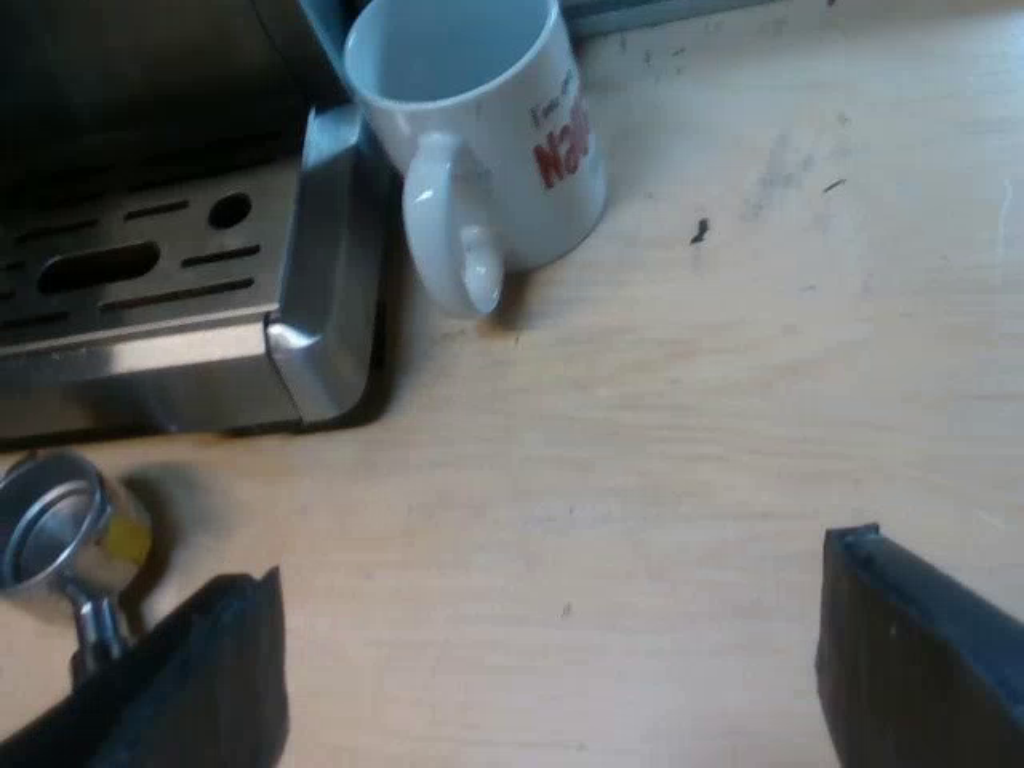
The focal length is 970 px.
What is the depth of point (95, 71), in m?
0.41
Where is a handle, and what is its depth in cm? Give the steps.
Pixel: (453, 239)
Edges: (429, 133), (470, 316)
Apparent span = sqrt((470 - 429)^2 + (316 - 133)^2) = 188 px
Actual span ≈ 6.7 cm
Depth = focal length * actual span / apparent span = 970 * 6.7 / 188 = 34.6 cm
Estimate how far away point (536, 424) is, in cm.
36.8
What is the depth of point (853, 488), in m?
0.32
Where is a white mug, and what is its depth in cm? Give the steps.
Pixel: (485, 176)
Edges: (398, 167), (585, 108)
Apparent span = sqrt((585 - 398)^2 + (167 - 108)^2) = 196 px
Actual span ≈ 7.5 cm
Depth = focal length * actual span / apparent span = 970 * 7.5 / 196 = 37.1 cm
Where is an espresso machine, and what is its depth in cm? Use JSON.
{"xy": [197, 184], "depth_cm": 40.4}
